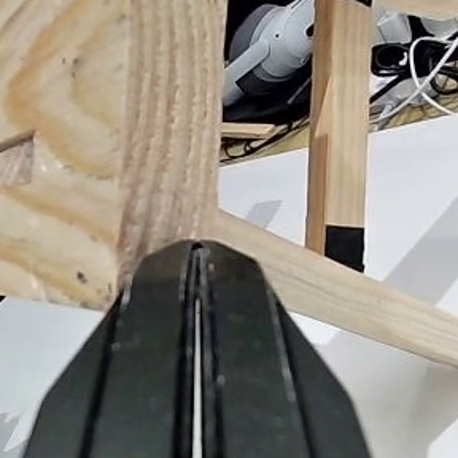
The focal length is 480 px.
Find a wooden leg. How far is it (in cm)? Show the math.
Pixel: (344, 21)
Edges: (310, 119), (366, 121)
Apparent span = sqrt((366 - 310)^2 + (121 - 119)^2) = 56 px
Real span ≈ 2.1 cm
Depth = focal length * real span / apparent span = 480 * 2.1 / 56 = 18.0 cm
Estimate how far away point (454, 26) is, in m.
0.522
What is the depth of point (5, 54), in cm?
14.1
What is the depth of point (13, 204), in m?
0.130
